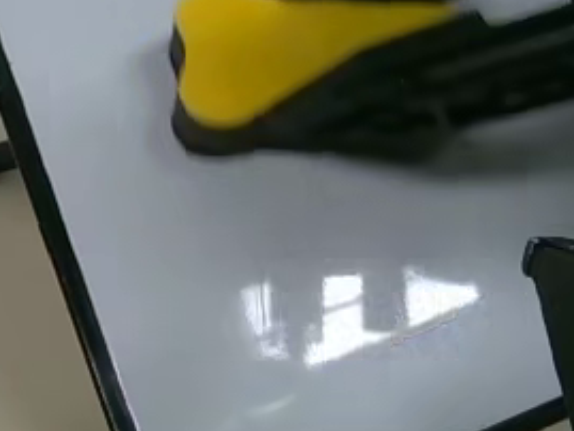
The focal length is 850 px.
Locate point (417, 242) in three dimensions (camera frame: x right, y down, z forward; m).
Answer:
(0.030, 0.006, 0.203)

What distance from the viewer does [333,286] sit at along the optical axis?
19.4cm

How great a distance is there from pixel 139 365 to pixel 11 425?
47 millimetres

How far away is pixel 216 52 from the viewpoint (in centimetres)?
19.0

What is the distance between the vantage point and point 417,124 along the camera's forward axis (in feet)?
0.60

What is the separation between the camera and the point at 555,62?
172mm

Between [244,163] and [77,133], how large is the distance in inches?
1.56

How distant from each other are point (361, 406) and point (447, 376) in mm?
21

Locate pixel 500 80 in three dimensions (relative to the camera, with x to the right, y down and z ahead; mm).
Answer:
(42, -27, 173)

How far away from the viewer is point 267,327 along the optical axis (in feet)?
0.61

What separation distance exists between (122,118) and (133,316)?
4.8 cm

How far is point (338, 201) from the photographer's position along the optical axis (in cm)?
20.2

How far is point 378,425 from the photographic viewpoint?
0.18 m

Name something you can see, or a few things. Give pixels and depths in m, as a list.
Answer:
- eraser (250, 45): 0.192 m
- board (357, 299): 0.194 m

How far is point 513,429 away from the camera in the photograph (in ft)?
0.63
